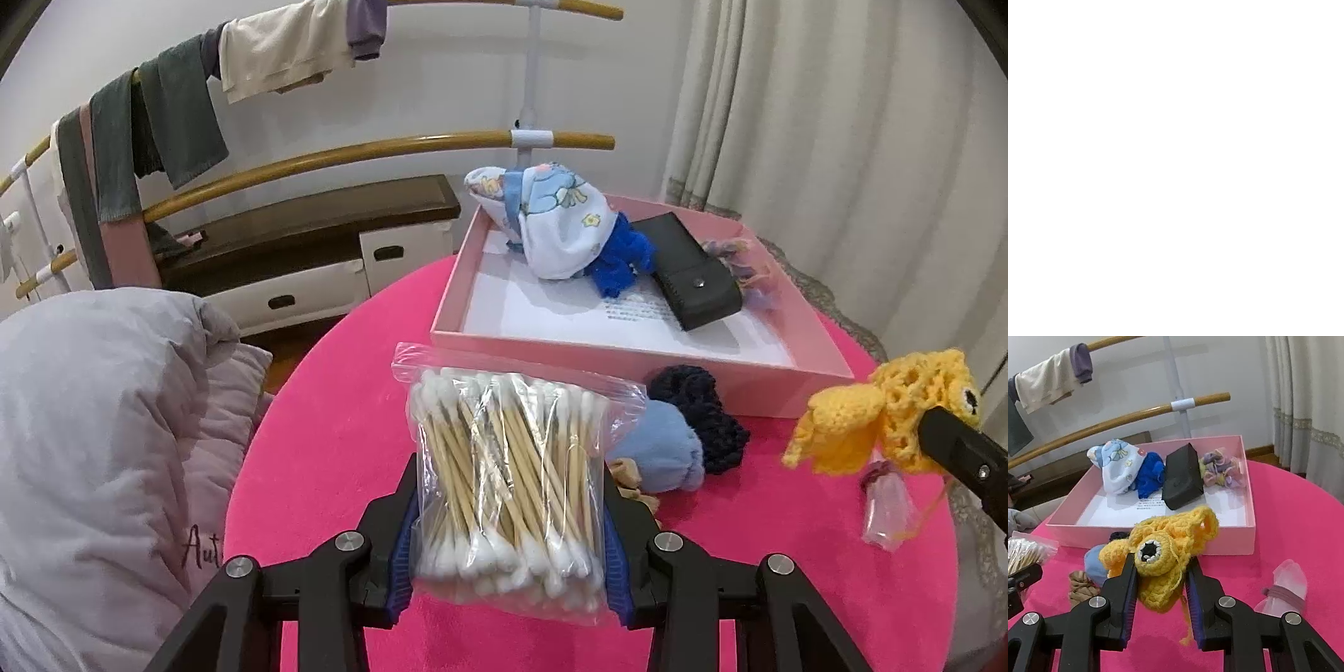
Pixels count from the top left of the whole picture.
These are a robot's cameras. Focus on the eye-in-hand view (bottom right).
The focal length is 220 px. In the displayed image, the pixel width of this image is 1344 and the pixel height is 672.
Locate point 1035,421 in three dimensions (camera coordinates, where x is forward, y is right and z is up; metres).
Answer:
(1.305, -1.028, 0.619)

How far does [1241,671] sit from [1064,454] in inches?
69.05

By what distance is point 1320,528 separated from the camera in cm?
25.0

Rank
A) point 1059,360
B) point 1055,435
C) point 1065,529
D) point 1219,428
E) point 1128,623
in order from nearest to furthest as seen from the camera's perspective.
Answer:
point 1128,623, point 1065,529, point 1059,360, point 1055,435, point 1219,428

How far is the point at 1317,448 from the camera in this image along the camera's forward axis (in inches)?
44.04

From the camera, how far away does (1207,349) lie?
4.170 ft

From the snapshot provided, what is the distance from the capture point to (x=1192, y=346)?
1236 millimetres

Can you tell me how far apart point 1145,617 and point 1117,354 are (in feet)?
4.97

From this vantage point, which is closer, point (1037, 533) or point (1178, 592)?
point (1178, 592)

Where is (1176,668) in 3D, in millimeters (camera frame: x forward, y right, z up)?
(161, 3, -150)

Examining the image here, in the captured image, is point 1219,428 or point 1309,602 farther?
point 1219,428

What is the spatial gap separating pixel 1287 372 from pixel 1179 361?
73.1cm

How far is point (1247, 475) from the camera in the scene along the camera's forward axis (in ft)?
0.94

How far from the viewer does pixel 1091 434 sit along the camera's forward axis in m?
1.15

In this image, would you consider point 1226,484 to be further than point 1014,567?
Yes

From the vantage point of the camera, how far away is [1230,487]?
34.1 centimetres

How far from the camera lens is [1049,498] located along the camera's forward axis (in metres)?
1.33

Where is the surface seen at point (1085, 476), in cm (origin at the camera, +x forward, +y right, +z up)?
(39.4, -17.2, 5.3)

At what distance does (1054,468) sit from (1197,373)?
123.3 cm

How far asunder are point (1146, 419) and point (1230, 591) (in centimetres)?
148.9

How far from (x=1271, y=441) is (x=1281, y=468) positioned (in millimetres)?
349

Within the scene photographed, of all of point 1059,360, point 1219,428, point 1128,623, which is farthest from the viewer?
point 1219,428

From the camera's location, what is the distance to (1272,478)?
355mm
